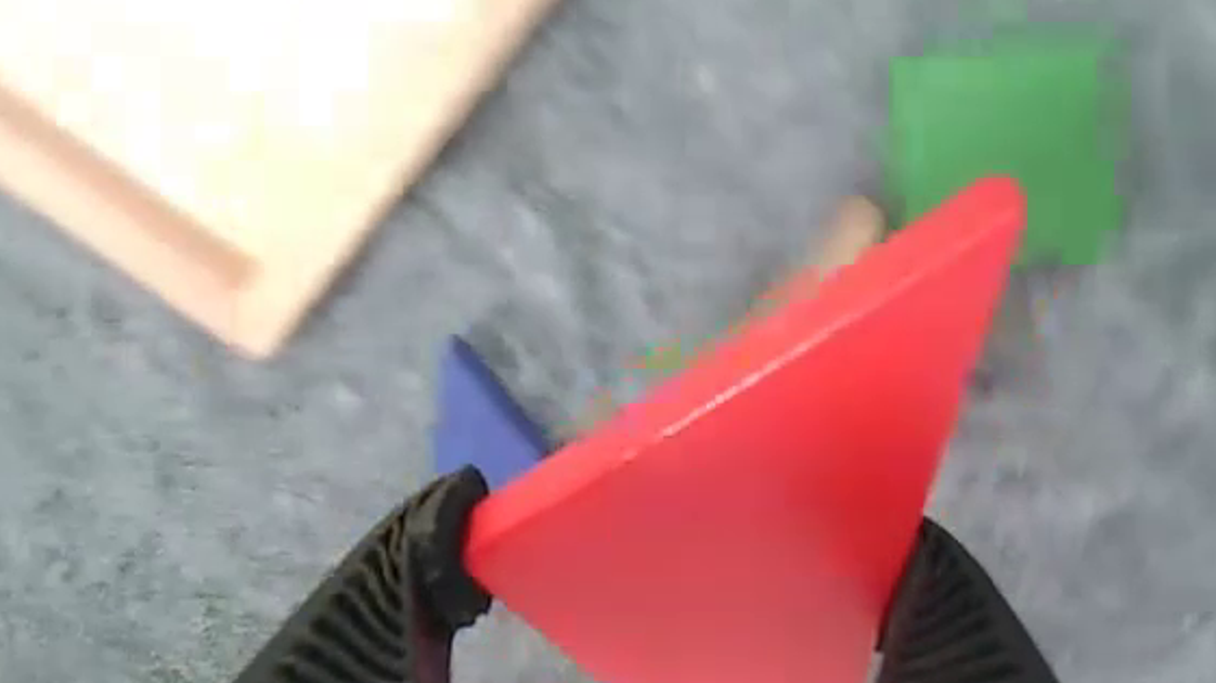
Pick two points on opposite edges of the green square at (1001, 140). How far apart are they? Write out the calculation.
Actual size: about 4.4 cm
Edges: (887, 134), (1123, 148)
Size in the image = sqrt((1123 - 887)^2 + (148 - 134)^2) = 236 px
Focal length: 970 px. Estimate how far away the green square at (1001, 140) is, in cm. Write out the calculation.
Depth = focal length * actual size / size in the image = 970 * 4.4 / 236 = 18.1 cm
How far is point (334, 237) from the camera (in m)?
0.179
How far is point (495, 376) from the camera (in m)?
0.190
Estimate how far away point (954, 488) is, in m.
0.202
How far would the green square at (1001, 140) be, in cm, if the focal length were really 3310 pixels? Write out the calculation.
Depth = focal length * actual size / size in the image = 3310 * 4.4 / 236 = 61.7 cm
